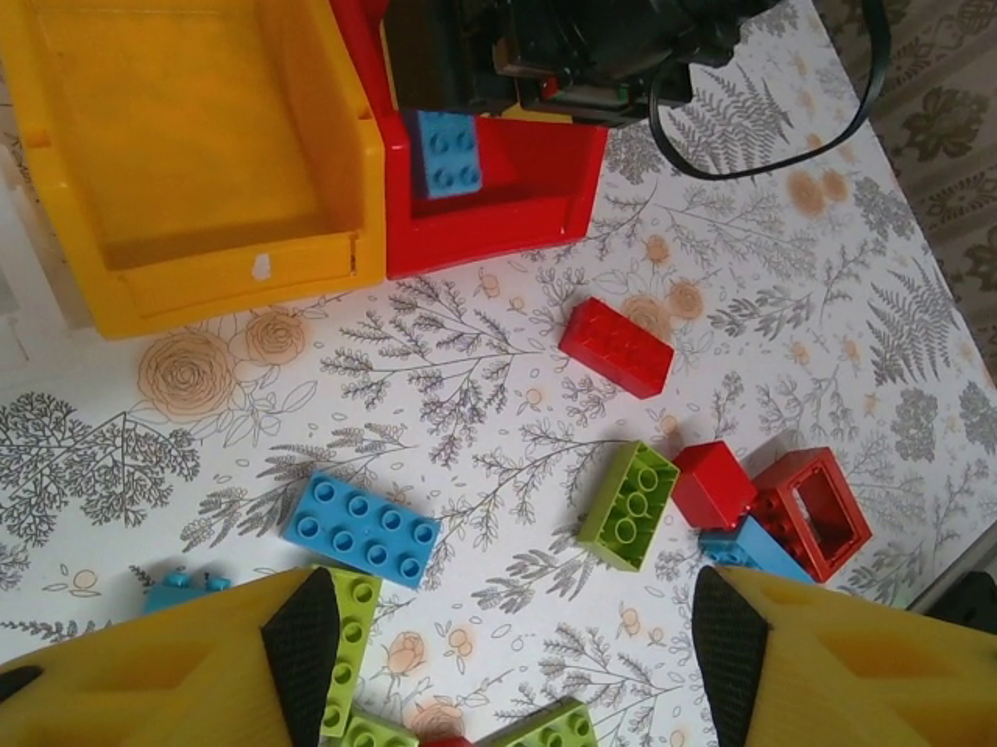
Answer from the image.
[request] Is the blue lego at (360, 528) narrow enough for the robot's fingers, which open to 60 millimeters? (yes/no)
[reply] Yes.
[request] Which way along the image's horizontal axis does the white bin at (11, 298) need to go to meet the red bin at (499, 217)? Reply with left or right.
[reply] Right.
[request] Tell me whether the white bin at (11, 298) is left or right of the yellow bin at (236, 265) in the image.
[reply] Left.
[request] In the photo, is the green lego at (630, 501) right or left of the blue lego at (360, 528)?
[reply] Right.
